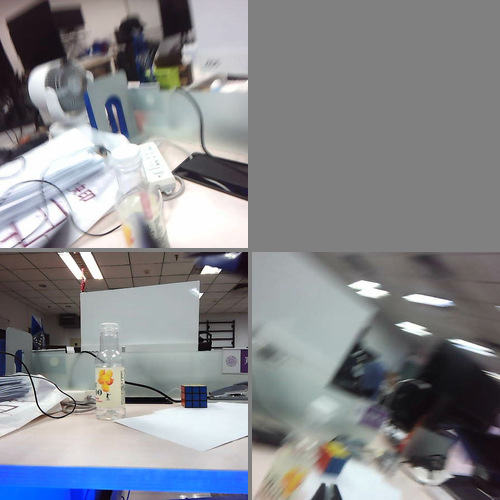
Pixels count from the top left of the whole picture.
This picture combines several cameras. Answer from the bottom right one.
Question: Quick one: lateral offset from the jaws to the bottle seen at (290, 475), in mm?
Answer: Roughly 89 mm left.

Question: Tell me how much farther the gripper must advance to line up with the bottle seen at (290, 475). Give it in mm.
Answer: 208 mm forward.

